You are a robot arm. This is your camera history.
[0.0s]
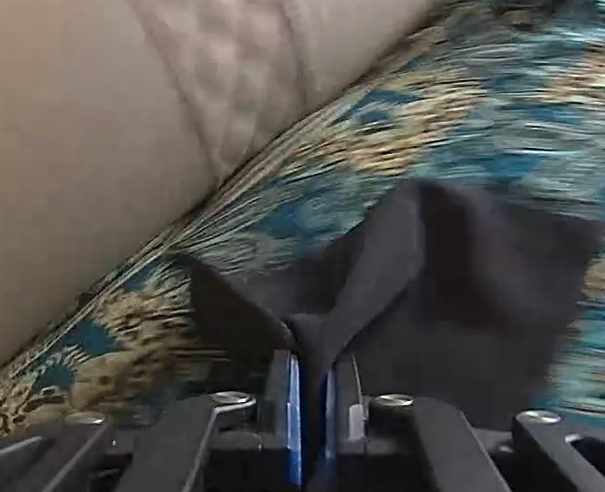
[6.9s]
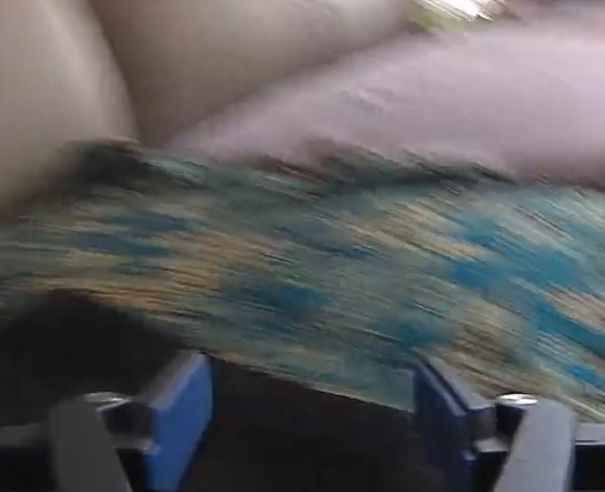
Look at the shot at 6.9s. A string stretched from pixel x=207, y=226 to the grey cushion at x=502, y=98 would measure 34 cm.
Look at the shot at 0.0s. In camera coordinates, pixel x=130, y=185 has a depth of 36 cm.
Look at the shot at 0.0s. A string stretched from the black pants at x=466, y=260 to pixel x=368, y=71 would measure 24 cm.
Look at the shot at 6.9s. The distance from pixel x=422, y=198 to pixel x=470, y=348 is 18 cm.
